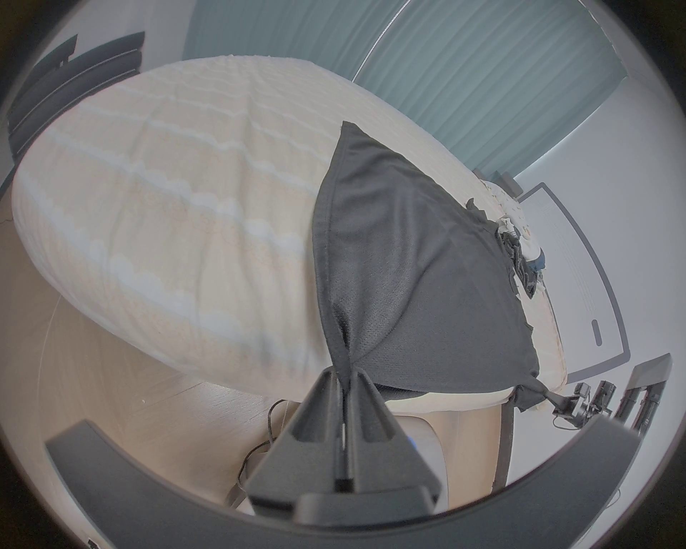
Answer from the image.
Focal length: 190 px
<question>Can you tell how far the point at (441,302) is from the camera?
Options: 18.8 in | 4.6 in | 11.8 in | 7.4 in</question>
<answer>7.4 in</answer>
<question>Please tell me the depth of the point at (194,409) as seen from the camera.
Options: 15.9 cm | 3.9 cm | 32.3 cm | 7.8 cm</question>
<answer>32.3 cm</answer>
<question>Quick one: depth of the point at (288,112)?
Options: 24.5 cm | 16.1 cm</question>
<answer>24.5 cm</answer>
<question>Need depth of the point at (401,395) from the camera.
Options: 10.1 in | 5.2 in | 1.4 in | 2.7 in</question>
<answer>5.2 in</answer>
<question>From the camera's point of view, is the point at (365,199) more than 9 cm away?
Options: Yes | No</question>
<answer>Yes</answer>
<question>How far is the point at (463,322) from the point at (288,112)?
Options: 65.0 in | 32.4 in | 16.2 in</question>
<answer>16.2 in</answer>
